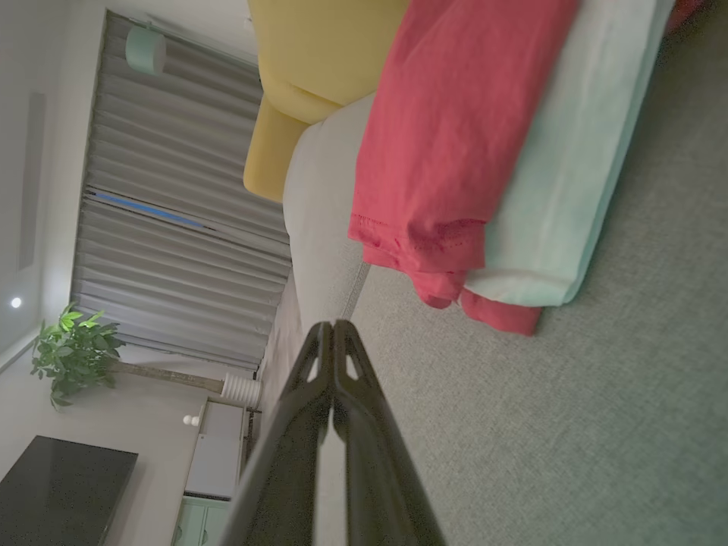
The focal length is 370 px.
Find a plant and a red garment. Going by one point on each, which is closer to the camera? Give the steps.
Plant: at (76, 357), depth ≈ 303.7 cm
Red garment: at (475, 50), depth ≈ 15.9 cm
Comparison: 15.9 < 303.7
Closer: red garment
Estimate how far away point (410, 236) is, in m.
0.173
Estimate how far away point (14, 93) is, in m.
2.553
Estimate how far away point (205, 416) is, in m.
2.946
